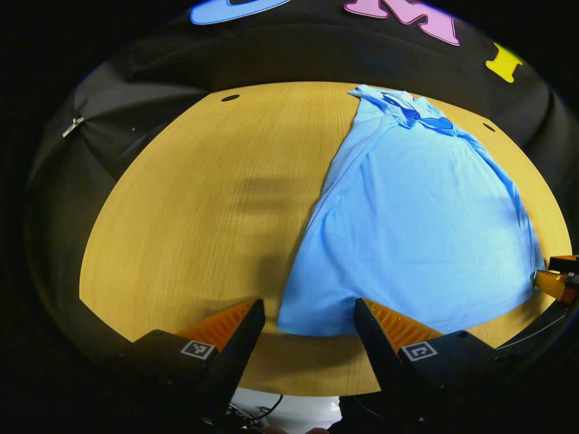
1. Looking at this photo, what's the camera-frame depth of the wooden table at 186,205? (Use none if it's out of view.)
Around 21.9 cm.
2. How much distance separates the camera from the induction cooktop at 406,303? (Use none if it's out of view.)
none
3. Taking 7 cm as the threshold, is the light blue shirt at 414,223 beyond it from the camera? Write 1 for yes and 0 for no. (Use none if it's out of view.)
1
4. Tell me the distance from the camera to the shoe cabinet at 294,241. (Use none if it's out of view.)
none
